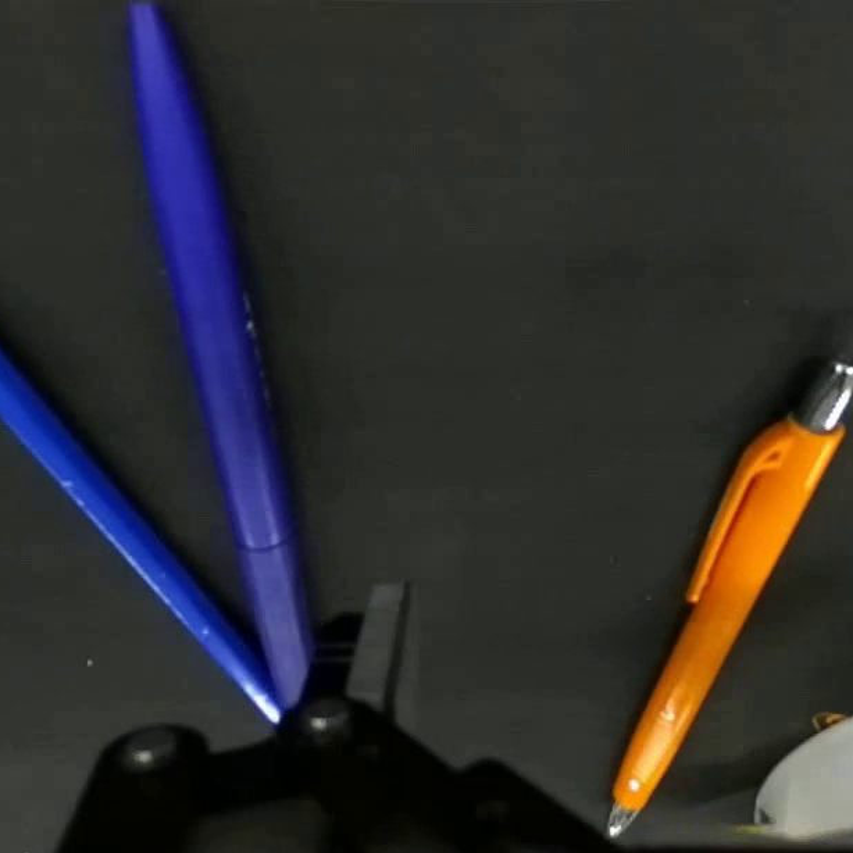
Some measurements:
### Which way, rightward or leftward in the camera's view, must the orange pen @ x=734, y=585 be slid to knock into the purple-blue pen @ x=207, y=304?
leftward

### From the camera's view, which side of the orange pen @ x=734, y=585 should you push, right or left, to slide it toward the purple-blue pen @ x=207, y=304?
right

